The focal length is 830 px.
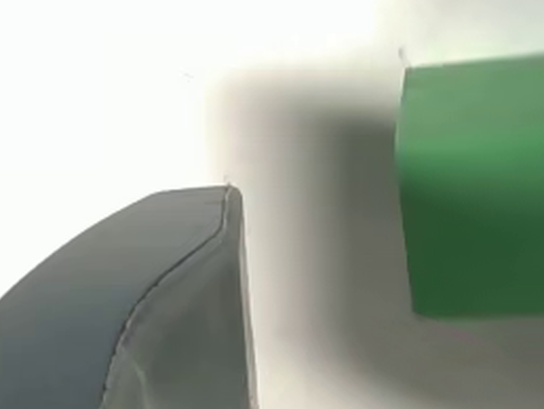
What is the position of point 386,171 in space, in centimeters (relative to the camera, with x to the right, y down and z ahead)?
(2.7, -0.7, 19.7)

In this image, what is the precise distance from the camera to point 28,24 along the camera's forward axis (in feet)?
0.640

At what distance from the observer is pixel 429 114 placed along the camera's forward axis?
0.161 m

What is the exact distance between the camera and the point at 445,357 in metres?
0.222

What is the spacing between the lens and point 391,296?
0.215m

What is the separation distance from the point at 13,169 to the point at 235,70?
2.68 inches

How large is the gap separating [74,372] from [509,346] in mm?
157

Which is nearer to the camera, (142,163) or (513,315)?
(513,315)

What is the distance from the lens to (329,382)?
0.766ft

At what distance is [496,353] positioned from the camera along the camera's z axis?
0.218m

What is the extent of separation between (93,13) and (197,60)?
0.085 feet

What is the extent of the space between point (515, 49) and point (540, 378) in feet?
0.299

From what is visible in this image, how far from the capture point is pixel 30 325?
91mm

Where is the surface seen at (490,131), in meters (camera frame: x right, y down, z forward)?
(0.039, -0.013, 0.151)

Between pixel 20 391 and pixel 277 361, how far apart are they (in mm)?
155

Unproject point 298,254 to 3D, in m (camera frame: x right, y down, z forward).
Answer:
(0.007, 0.013, 0.214)

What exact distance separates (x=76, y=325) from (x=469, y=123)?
9.2 centimetres

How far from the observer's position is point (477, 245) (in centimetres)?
15.8

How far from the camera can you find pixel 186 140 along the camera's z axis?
0.203 meters

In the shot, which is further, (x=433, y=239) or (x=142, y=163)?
(x=142, y=163)
